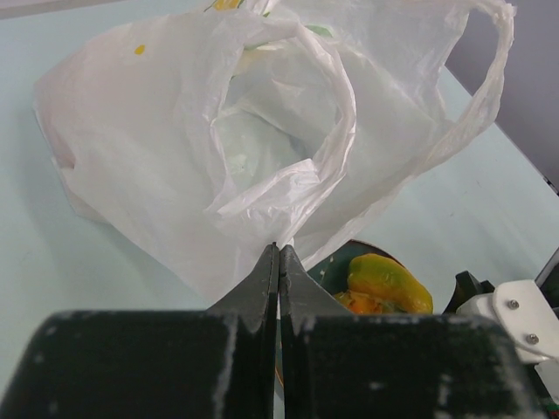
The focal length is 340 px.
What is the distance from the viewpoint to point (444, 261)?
500 millimetres

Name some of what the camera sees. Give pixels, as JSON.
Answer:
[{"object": "plastic bag", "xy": [157, 148]}]

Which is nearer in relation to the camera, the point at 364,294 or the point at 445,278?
the point at 364,294

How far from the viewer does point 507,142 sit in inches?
26.94

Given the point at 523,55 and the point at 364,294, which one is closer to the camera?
the point at 364,294

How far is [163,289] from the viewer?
0.355 meters

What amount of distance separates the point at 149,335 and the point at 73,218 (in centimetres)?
37.6

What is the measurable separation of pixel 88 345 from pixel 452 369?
35 mm

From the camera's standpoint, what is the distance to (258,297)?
9.0cm

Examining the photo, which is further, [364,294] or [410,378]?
[364,294]

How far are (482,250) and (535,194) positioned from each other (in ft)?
0.714

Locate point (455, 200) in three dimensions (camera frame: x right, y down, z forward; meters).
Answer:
(0.284, -0.012, 0.562)

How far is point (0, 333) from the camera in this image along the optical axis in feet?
0.968

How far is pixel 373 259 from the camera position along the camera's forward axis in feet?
1.286

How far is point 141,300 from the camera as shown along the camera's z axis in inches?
13.48

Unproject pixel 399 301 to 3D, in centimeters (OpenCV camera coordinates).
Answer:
(12.2, 9.8, 35.9)

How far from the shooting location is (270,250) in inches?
5.41

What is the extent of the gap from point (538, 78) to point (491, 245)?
1.221ft
